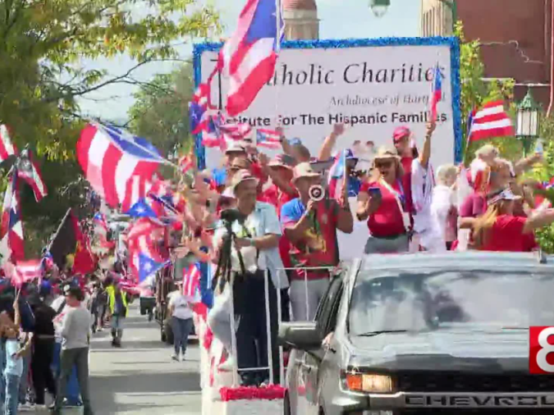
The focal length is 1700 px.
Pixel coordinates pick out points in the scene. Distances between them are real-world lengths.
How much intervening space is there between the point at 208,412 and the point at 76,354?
6.81 m

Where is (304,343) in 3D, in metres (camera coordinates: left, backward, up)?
(-0.14, -8.90, -0.71)

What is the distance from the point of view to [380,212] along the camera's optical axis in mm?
13142

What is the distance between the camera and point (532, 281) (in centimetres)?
902

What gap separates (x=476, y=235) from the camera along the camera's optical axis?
11705 millimetres

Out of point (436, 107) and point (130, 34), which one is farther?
point (130, 34)

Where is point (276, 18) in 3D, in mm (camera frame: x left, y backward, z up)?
(8, -16188, 1798)

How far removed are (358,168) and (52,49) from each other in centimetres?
1099

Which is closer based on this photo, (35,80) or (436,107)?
(436,107)

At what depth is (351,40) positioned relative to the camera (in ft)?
62.1

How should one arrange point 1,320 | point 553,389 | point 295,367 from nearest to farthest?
point 553,389
point 295,367
point 1,320

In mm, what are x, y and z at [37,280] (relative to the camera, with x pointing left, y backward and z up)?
(4429, -31479, -1358)

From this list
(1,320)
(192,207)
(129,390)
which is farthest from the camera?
(129,390)

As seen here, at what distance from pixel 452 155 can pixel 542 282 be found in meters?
9.80

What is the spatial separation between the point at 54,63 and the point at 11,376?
1110cm

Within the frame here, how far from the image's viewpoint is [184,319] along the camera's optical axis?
3419 cm

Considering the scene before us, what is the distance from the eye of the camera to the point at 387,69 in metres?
18.9

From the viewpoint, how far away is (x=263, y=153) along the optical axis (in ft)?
50.4

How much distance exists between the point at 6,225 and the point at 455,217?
13081 millimetres

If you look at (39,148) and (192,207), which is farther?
(39,148)

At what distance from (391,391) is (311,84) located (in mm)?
10826

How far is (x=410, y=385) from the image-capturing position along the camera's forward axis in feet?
27.1

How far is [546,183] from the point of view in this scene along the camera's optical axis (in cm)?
2324
